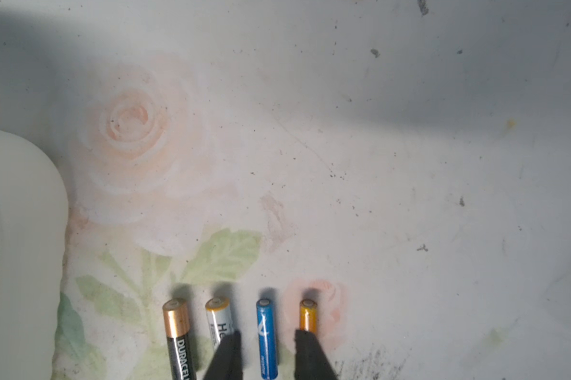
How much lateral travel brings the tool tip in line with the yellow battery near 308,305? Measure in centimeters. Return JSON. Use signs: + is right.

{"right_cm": 2.9}

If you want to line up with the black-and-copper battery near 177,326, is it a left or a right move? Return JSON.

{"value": "left"}

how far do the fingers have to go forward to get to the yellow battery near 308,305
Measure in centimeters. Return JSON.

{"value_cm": 7.0}

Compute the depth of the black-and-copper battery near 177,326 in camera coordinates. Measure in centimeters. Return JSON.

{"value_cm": 18.9}

